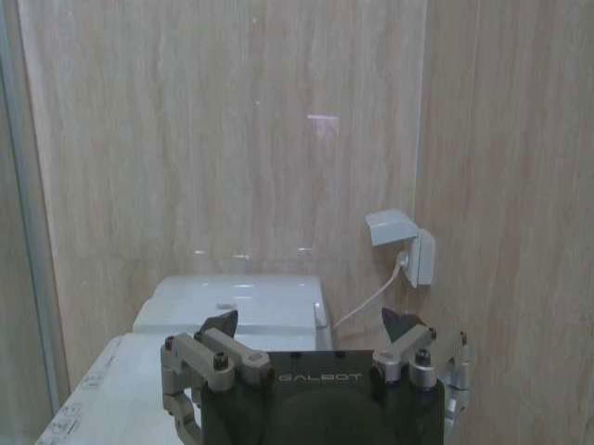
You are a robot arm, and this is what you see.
Prompt: How far does the camera sit from pixel (211, 288)?
[a] 717 mm
[b] 1313 mm
Response: [a]

Prompt: how far is pixel (393, 23) from pixel (351, 83) in real life
[a] 296 mm
[b] 150 mm
[c] 211 mm
Response: [b]

Prompt: How far from pixel (476, 186) is pixel (211, 288)?
[a] 586 mm
[b] 294 mm
Response: [a]

